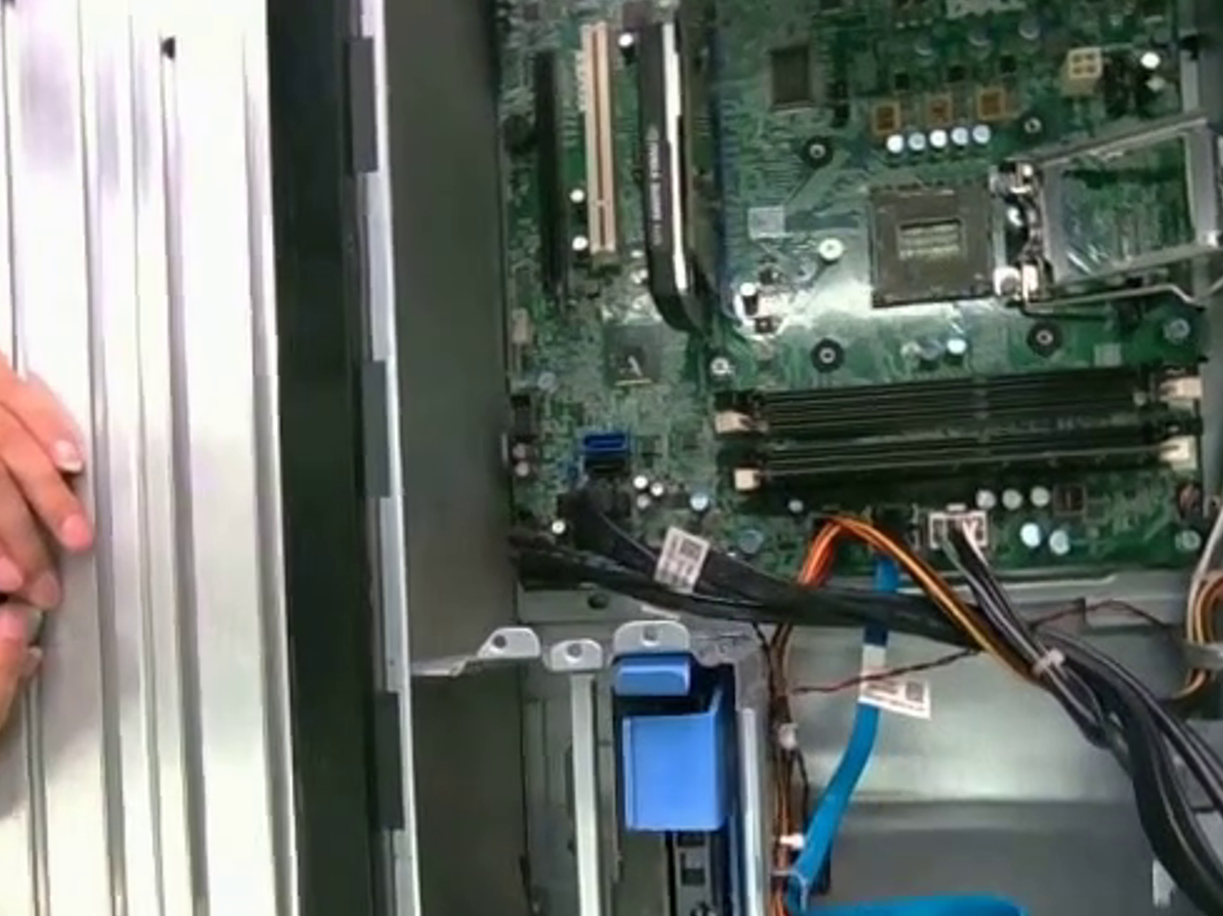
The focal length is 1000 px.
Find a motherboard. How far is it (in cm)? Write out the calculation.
Position in the image: (839, 264)
Opposite edges: (508, 274), (1189, 274)
Size in pixels = 1189 - 508 = 681 px
Real size ~ 24.5 cm
Depth = focal length * real size / size in pixels = 1000 * 24.5 / 681 = 36.0 cm
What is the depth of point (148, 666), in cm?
43.7
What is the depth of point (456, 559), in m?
0.315
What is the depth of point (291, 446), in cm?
22.9
